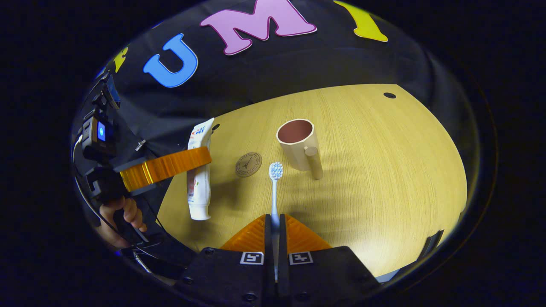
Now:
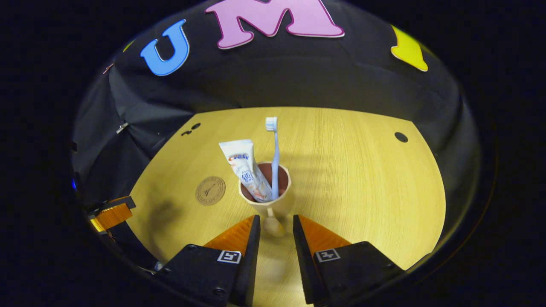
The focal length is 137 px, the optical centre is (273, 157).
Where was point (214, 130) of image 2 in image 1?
[235, 125]
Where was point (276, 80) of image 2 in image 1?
[278, 74]
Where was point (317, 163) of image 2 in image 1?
[329, 123]
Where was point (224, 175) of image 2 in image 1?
[258, 149]
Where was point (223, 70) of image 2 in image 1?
[232, 74]
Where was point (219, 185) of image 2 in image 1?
[256, 156]
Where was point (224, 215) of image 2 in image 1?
[267, 177]
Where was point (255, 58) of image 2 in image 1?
[257, 59]
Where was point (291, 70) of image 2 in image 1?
[287, 64]
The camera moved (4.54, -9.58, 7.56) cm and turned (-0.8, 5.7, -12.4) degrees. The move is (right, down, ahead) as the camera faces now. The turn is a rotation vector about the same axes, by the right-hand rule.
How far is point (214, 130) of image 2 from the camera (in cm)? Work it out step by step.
Same point in image 1: (235, 125)
Lens distortion: too large to triangulate
Estimated depth ≈ 49.2 cm
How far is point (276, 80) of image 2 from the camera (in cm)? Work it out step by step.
Same point in image 1: (278, 74)
Lens distortion: too large to triangulate
Estimated depth ≈ 38.2 cm
